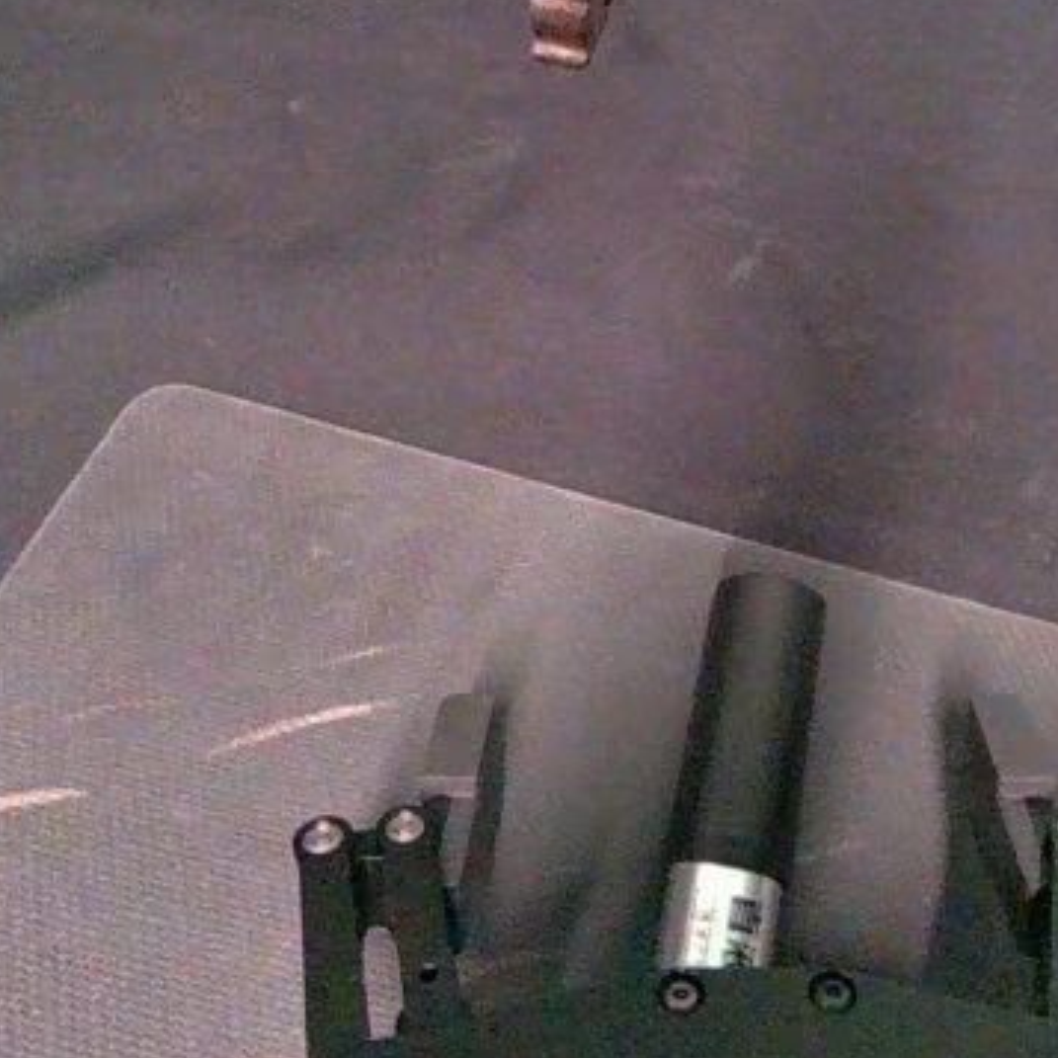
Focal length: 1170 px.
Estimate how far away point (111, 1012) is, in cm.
17.2
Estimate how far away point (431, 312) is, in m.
0.242
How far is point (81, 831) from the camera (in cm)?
18.6
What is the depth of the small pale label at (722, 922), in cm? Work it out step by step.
Physical size: about 1.6 cm
Edge pixels: (666, 914), (772, 929)
Size in pixels = sqrt((772 - 666)^2 + (929 - 914)^2) = 107 px
Depth = focal length * physical size / size in pixels = 1170 * 1.6 / 107 = 17.5 cm
